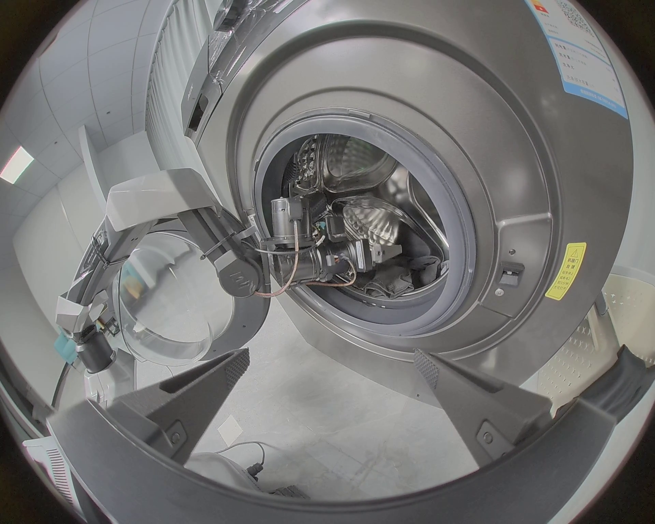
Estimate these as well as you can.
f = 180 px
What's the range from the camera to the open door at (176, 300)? 32.2 cm
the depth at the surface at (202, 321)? 36.6 cm
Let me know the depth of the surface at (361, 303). 34.3 cm
